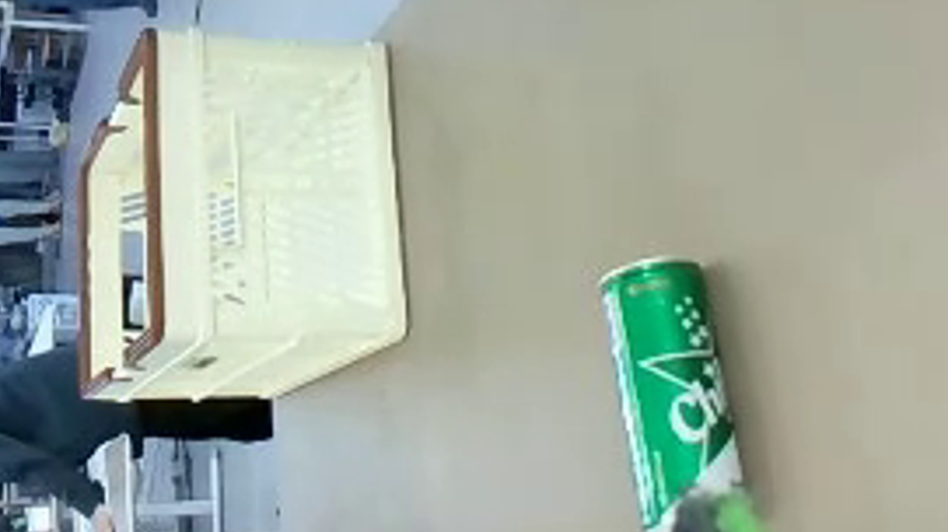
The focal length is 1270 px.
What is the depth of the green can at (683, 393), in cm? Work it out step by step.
True span ≈ 4.7 cm
Edges: (624, 404), (721, 387)
Span in pixels = √((721 - 624)² + (404 - 387)²) = 98 px
Distance = focal length · true span / span in pixels = 1270 · 4.7 / 98 = 60.9 cm
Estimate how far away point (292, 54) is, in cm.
100.7
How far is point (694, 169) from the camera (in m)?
0.633
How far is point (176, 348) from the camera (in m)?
0.949
